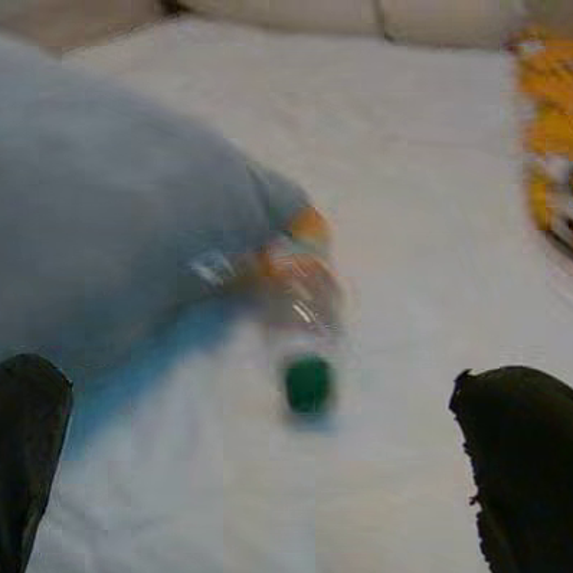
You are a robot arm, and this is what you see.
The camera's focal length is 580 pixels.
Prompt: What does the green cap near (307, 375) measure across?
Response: 26 millimetres.

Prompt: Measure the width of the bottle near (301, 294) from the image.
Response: 52 millimetres.

